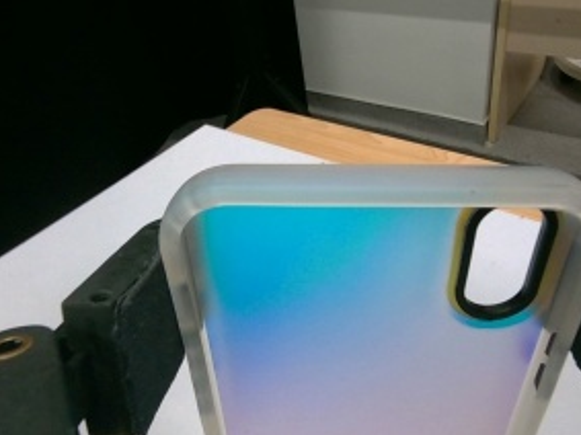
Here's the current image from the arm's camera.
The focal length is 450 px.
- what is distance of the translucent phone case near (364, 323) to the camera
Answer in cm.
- Its depth is about 7.8 centimeters.
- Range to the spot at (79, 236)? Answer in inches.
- It's about 18.1 inches away.
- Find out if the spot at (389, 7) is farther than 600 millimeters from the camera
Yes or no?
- Yes.
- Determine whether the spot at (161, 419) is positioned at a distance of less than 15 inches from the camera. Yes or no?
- Yes.
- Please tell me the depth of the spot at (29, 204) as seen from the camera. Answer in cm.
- 124.0 centimeters or so.
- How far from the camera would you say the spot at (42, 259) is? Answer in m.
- Its depth is about 0.443 meters.
